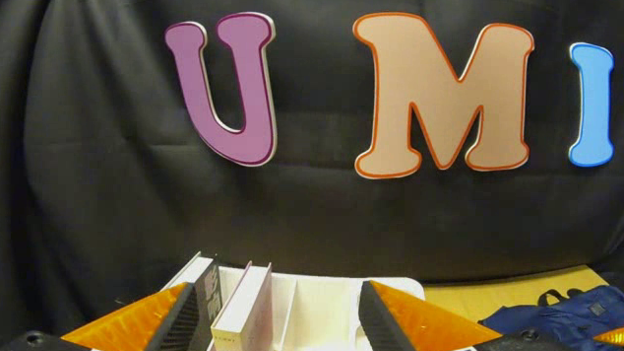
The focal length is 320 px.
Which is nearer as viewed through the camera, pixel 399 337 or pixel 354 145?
pixel 399 337

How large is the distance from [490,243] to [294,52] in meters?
0.568

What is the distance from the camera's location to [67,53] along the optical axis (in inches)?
18.02

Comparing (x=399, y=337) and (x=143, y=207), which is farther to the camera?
(x=143, y=207)

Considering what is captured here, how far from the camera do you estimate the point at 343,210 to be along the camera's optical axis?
0.584 metres

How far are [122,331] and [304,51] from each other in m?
0.511

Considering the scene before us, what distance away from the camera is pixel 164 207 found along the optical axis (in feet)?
2.127

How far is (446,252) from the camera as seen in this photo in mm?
589

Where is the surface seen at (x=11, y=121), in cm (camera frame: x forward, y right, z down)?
(39.8, -58.7, -10.5)

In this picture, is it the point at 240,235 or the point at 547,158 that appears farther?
the point at 240,235

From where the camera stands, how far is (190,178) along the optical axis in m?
0.616

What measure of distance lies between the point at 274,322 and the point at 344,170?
314 millimetres

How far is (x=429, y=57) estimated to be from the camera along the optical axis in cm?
45.9

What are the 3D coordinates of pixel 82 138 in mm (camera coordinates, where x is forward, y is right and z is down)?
(529, -480, -79)

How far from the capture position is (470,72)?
1.522 feet

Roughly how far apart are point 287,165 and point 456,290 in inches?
19.70

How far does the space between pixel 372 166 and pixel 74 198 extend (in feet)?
2.033

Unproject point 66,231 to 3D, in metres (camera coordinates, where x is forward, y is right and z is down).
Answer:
(0.540, -0.542, 0.158)

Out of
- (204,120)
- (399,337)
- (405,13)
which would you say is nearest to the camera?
(399,337)

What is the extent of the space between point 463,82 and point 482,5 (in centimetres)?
18.0

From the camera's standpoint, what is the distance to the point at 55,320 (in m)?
0.502

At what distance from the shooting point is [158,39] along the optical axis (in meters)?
0.512

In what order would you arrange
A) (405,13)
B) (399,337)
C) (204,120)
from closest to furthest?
(399,337) < (405,13) < (204,120)
